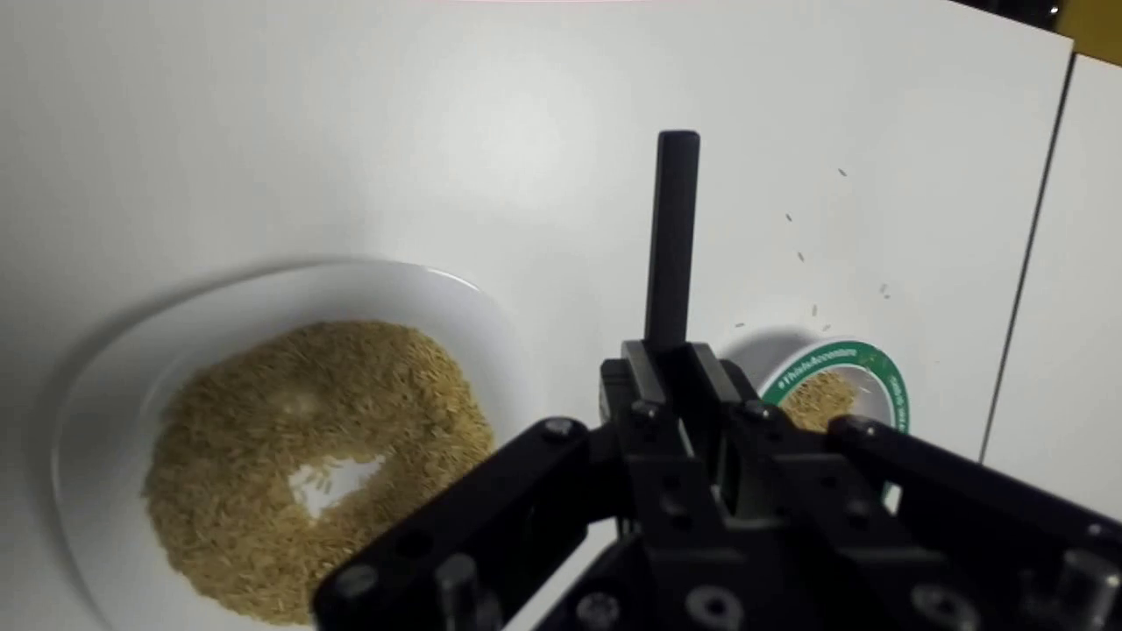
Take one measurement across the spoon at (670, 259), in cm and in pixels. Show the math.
True span ≈ 5.5 cm
Opposite edges: (663, 351), (680, 130)
Span in pixels = √((680 - 663)² + (351 - 130)²) = 222 px
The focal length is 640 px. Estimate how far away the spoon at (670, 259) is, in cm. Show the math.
Distance = focal length × true span / span in pixels = 640 × 5.5 / 222 = 15.9 cm
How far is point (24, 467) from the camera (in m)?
0.278
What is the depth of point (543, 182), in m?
0.348
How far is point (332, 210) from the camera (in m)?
0.307
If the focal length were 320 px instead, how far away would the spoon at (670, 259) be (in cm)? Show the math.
Distance = focal length × true span / span in pixels = 320 × 5.5 / 222 = 7.9 cm
